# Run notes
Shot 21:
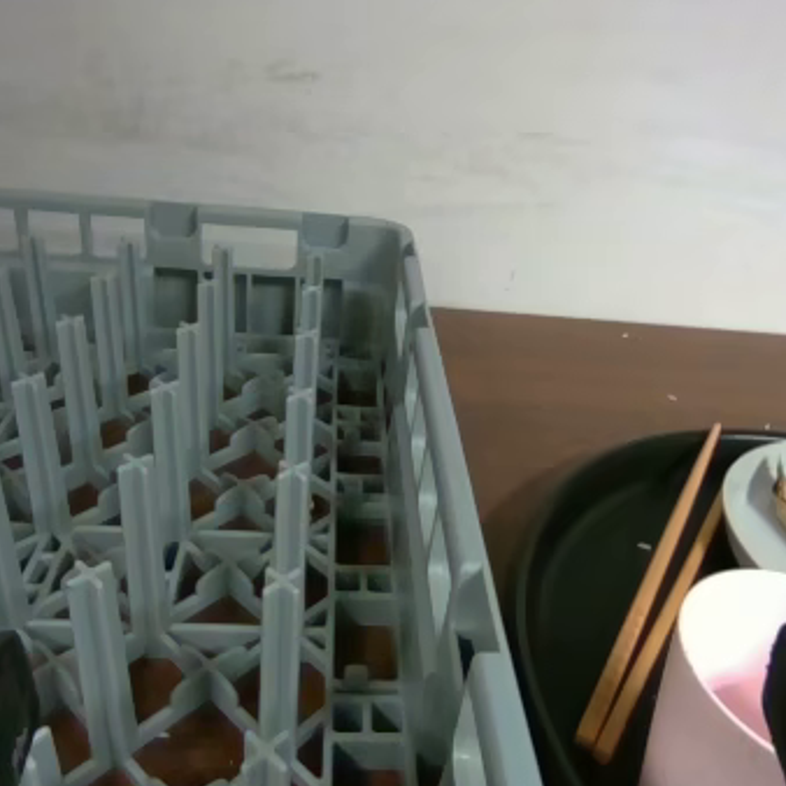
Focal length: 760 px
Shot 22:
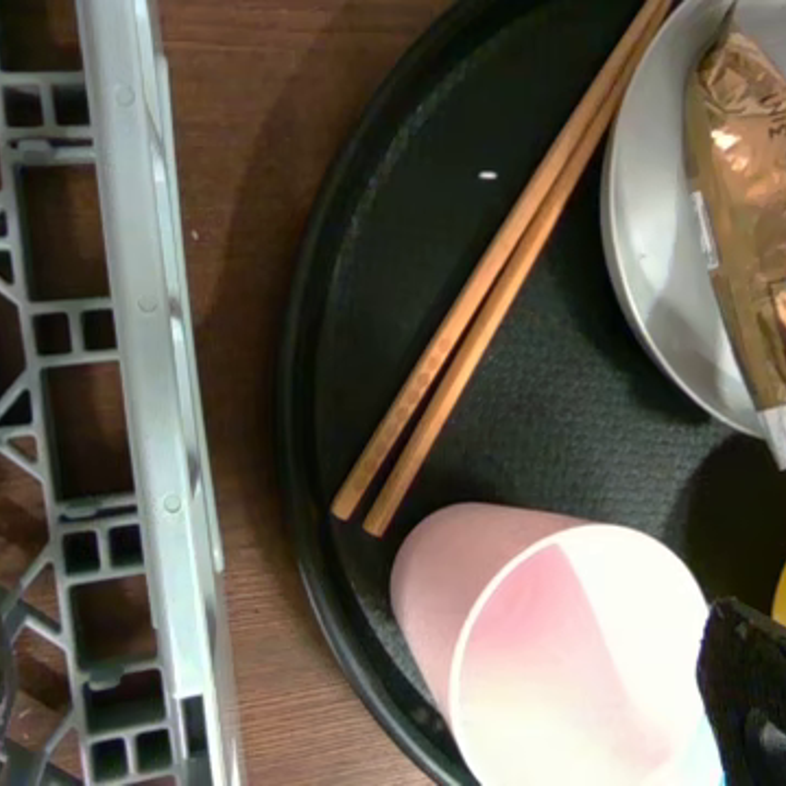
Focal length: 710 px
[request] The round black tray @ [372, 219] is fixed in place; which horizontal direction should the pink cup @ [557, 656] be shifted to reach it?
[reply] Left.
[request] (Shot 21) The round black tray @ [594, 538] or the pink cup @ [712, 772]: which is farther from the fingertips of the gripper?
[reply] The round black tray.
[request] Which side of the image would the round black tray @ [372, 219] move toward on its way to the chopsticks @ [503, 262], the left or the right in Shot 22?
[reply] Right.
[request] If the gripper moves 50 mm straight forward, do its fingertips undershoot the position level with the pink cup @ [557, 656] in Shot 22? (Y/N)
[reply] Y.
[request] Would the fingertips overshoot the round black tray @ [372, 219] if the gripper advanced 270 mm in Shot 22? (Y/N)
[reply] Y.
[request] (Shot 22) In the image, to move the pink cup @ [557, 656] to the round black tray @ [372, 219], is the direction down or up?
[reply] Up.
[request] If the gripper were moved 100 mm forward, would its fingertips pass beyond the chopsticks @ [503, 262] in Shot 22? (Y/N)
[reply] N.
